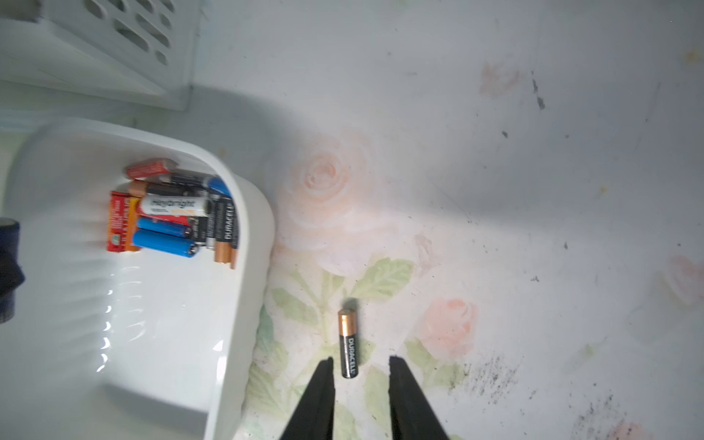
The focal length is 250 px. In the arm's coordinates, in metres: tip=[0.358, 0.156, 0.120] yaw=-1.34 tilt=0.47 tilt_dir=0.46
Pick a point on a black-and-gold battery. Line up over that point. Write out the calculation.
Black-and-gold battery: at (345, 315)
Where the gripper would land: (369, 291)
Offset right in the image ≈ -0.017 m
Offset up in the image ≈ -0.016 m
Image right, in the arm's axes = (cos(yaw), sin(yaw)) = (cos(-1.34), sin(-1.34)) = (0.229, -0.973)
Image up, in the arm's axes = (-sin(yaw), cos(yaw)) = (0.973, 0.229)
Move = offset right × image right + offset up × image up = -0.017 × (0.229, -0.973) + (-0.016) × (0.973, 0.229) = (-0.019, 0.013) m
New position = tip + move = (0.358, 0.156) + (-0.019, 0.013) = (0.339, 0.169) m
Distance to move = √((-0.019)² + 0.013²) = 0.023 m
Lined up before the move (within 0.02 m)? 0.023 ≥ 0.02, so no
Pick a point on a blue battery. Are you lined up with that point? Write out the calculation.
Blue battery: at (147, 239)
Where the gripper would land: (369, 291)
Offset right in the image ≈ -0.181 m
Offset up in the image ≈ 0.037 m
Image right, in the arm's axes = (cos(yaw), sin(yaw)) = (cos(-1.34), sin(-1.34)) = (0.229, -0.973)
Image up, in the arm's axes = (-sin(yaw), cos(yaw)) = (0.973, 0.229)
Move = offset right × image right + offset up × image up = -0.181 × (0.229, -0.973) + 0.037 × (0.973, 0.229) = (-0.005, 0.185) m
New position = tip + move = (0.358, 0.156) + (-0.005, 0.185) = (0.353, 0.341) m
Distance to move = √((-0.005)² + 0.185²) = 0.185 m
Lined up (within 0.02 m)? 0.185 ≥ 0.02, so no
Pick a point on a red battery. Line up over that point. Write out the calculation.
Red battery: at (118, 197)
Where the gripper would land: (369, 291)
Offset right in the image ≈ -0.208 m
Offset up in the image ≈ 0.068 m
Image right, in the arm's axes = (cos(yaw), sin(yaw)) = (cos(-1.34), sin(-1.34)) = (0.229, -0.973)
Image up, in the arm's axes = (-sin(yaw), cos(yaw)) = (0.973, 0.229)
Move = offset right × image right + offset up × image up = -0.208 × (0.229, -0.973) + 0.068 × (0.973, 0.229) = (0.019, 0.218) m
New position = tip + move = (0.358, 0.156) + (0.019, 0.218) = (0.377, 0.374) m
Distance to move = √(0.019² + 0.218²) = 0.219 m
Lined up before the move (within 0.02 m)? 0.219 ≥ 0.02, so no
